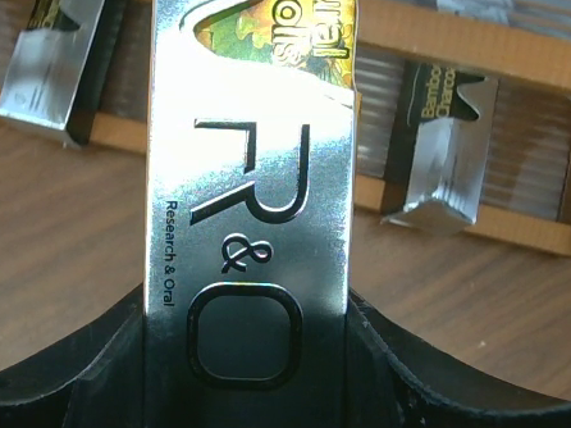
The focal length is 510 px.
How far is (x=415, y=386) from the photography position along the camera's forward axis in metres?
0.07

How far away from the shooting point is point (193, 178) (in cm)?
11.2

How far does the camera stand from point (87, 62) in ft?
1.02

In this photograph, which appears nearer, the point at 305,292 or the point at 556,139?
the point at 305,292

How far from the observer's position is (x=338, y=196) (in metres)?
0.11

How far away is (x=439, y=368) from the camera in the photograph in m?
0.08

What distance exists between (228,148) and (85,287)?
0.28 metres

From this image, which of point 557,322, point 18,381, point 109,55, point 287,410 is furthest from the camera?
point 557,322

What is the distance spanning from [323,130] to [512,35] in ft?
0.49

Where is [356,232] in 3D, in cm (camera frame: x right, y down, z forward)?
(5.0, 1.3, 36.7)

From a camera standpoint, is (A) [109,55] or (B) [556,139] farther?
(B) [556,139]

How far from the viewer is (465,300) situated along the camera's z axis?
364 mm

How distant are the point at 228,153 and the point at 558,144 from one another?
33.5 cm

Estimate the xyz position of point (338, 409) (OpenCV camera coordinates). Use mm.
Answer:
(6, 21, 53)

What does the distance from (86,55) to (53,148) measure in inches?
3.46

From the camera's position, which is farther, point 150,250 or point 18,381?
point 150,250

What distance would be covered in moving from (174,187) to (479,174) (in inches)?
9.48

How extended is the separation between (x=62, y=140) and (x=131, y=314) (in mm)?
256

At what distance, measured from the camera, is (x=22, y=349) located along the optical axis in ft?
1.12

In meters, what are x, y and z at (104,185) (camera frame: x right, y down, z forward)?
(-0.133, -0.021, 0.361)

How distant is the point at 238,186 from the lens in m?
0.11

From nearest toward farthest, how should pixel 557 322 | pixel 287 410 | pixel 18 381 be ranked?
1. pixel 18 381
2. pixel 287 410
3. pixel 557 322

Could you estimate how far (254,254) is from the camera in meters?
0.11
